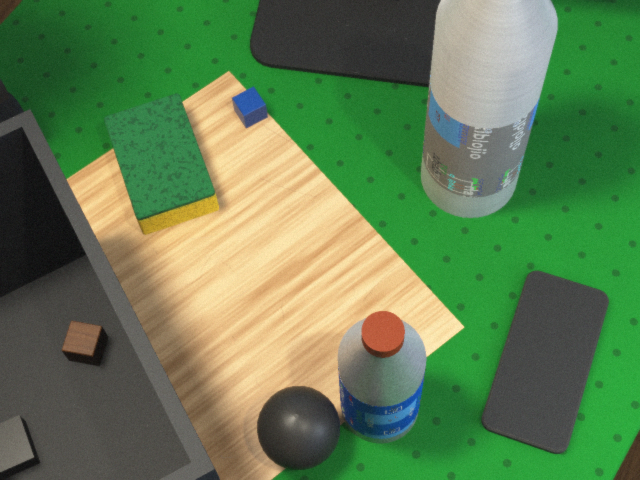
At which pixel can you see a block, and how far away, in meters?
(85, 343), 0.910 meters

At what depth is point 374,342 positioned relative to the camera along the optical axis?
2.451 feet

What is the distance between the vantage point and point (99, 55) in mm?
1072

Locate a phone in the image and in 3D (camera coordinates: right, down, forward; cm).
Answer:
(545, 362), at (18.9, 10.3, 91.2)

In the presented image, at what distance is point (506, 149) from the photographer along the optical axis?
0.878 m

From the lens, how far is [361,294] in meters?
0.953

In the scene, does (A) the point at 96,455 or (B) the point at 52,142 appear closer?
(A) the point at 96,455

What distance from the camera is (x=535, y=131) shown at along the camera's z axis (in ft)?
3.337

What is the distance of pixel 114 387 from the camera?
92.1cm

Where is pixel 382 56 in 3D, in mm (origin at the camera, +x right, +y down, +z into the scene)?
(60, -177, 1047)

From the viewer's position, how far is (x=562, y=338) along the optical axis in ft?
3.020

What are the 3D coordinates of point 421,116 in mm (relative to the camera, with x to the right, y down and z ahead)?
(96, -117, 1029)

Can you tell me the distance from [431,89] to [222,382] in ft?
0.988

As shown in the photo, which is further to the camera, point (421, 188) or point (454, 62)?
point (421, 188)

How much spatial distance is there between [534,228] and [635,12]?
10.33 inches

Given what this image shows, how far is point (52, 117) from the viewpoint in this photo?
1043 mm

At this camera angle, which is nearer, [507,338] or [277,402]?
[277,402]

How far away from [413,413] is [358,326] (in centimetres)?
10.8

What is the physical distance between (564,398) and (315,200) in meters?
0.282
